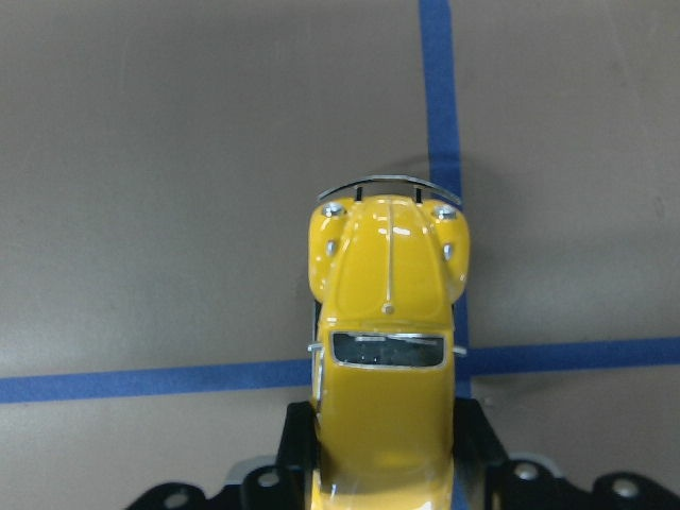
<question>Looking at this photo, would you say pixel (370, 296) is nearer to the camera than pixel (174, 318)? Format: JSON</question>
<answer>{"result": true}</answer>
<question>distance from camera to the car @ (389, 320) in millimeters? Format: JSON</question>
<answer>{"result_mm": 132}</answer>
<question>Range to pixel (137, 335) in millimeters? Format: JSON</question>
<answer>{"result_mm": 181}</answer>
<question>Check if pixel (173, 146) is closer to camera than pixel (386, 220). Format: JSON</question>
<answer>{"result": false}</answer>
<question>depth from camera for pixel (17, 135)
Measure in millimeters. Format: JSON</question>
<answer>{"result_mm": 176}</answer>
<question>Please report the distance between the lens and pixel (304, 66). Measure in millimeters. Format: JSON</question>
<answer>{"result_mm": 170}</answer>
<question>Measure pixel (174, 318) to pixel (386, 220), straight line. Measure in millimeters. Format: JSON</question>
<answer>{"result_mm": 90}</answer>
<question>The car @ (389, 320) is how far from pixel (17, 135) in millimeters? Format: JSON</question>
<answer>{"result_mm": 149}</answer>
